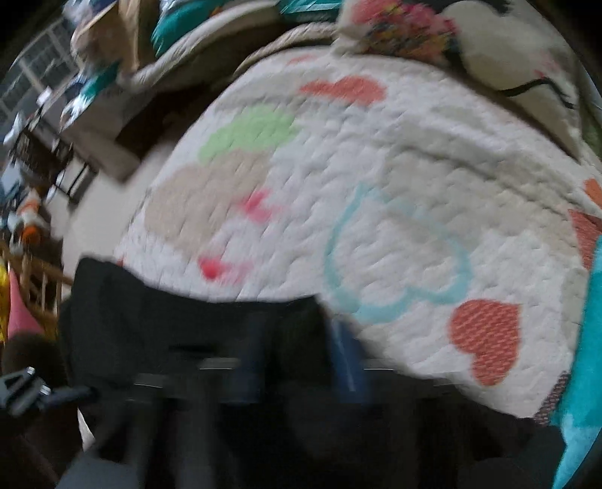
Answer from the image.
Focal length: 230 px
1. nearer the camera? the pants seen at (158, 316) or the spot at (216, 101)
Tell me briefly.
The closer one is the pants seen at (158, 316).
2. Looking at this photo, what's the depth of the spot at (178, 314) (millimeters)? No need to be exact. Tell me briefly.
130 mm.
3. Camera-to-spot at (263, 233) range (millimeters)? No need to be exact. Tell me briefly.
Somewhere near 155 mm.
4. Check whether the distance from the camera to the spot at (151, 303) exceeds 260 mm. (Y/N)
N
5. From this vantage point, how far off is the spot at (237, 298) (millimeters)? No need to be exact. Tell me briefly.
Approximately 143 mm.
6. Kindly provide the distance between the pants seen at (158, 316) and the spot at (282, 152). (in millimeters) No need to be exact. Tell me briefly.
That's roughly 156 mm.
